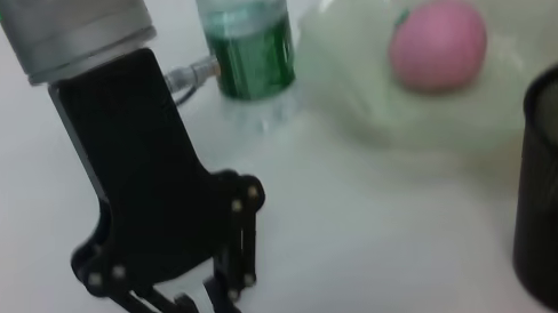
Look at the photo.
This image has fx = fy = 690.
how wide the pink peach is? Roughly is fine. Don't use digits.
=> Sixty-four millimetres.
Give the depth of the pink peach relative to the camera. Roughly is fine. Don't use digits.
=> Four hundred sixty-three millimetres.
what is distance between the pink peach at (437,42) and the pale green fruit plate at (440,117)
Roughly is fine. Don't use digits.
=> Fifty-one millimetres.
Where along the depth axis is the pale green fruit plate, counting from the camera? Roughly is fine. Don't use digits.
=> Four hundred seventy-four millimetres.
